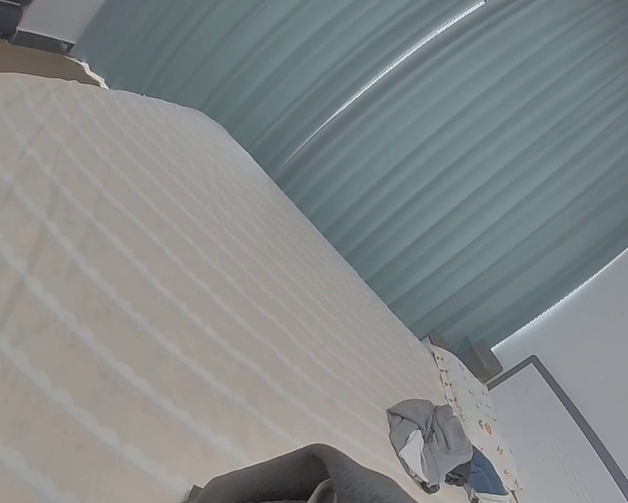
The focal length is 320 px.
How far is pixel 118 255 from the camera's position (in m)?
0.429

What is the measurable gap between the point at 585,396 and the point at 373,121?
1.692m

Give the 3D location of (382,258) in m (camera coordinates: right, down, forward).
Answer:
(0.385, 0.032, 1.777)

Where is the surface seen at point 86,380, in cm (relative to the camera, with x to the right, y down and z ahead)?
(-23.6, 11.7, 27.0)

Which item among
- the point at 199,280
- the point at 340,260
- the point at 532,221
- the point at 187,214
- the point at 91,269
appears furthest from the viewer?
the point at 532,221

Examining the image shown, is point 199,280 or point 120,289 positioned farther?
point 199,280

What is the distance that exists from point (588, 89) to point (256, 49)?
180.7 centimetres

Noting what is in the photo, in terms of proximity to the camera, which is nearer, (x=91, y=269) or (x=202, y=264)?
(x=91, y=269)

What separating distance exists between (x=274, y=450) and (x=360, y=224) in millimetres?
1469

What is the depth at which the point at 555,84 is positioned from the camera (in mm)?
1374

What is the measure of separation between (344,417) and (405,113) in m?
1.507

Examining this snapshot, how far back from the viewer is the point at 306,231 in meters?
1.293

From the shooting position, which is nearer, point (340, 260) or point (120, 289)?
point (120, 289)

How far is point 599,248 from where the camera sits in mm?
1527

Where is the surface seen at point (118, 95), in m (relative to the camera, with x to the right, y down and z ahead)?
(-0.535, -0.442, 0.787)

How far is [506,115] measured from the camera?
4.835ft

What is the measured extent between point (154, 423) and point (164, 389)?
0.048 m

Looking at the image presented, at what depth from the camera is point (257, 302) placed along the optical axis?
2.055 ft

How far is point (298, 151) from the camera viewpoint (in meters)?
1.705

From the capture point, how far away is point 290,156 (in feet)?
5.622

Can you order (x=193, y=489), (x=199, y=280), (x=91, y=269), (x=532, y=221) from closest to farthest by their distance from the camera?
(x=193, y=489), (x=91, y=269), (x=199, y=280), (x=532, y=221)

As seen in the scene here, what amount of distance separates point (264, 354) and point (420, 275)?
1430 millimetres

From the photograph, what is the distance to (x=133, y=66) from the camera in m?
1.706
